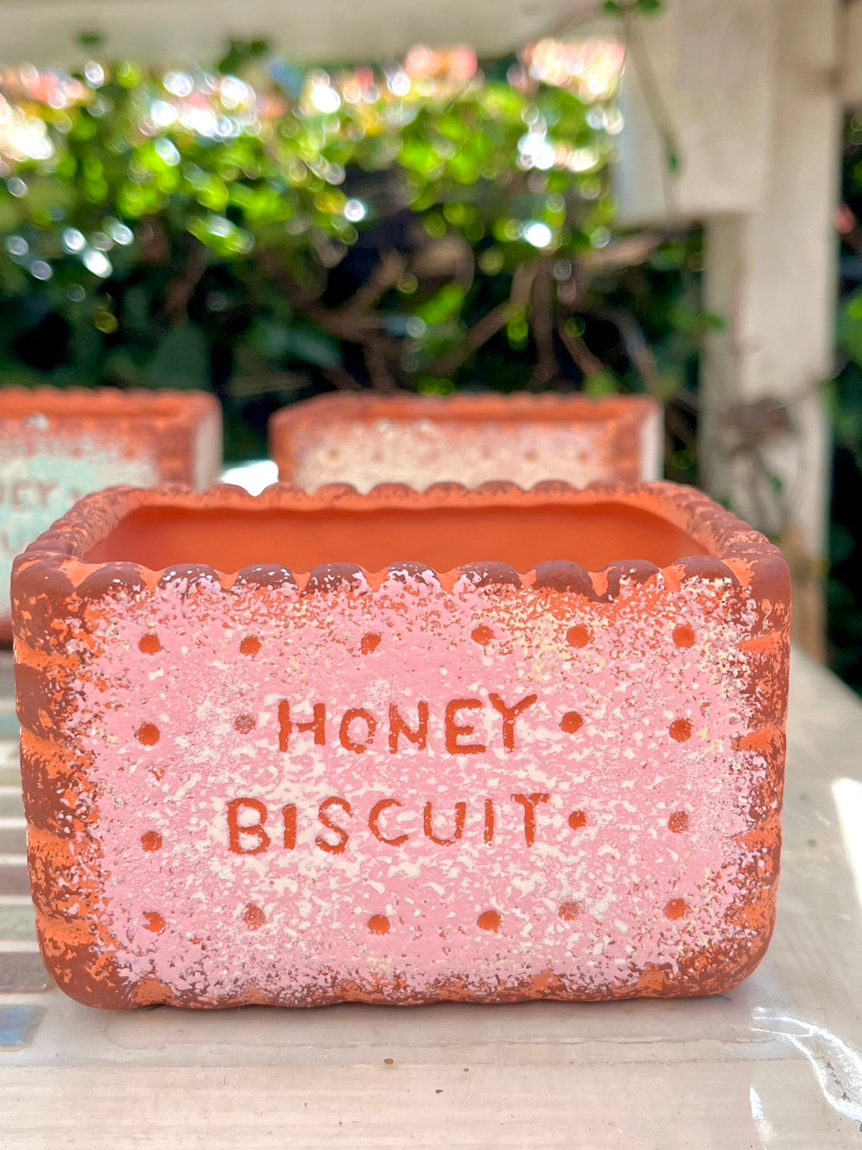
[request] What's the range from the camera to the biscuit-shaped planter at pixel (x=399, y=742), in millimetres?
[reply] Around 372 millimeters.
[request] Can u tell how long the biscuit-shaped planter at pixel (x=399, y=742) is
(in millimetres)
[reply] Around 165 millimeters.
